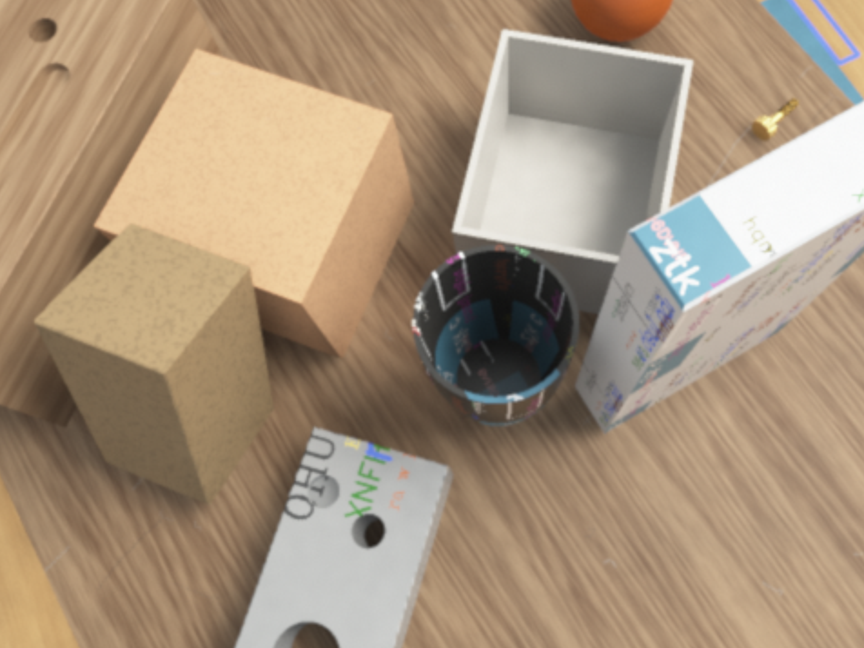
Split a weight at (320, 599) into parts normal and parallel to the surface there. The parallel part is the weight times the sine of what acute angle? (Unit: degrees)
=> 0
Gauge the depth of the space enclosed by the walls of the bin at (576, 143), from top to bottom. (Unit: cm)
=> 4.9
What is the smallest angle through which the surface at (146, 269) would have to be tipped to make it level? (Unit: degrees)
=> 23
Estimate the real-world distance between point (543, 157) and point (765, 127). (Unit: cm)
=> 8.9
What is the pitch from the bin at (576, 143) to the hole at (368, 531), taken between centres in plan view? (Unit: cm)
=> 14.4
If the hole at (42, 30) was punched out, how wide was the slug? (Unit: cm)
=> 1.0
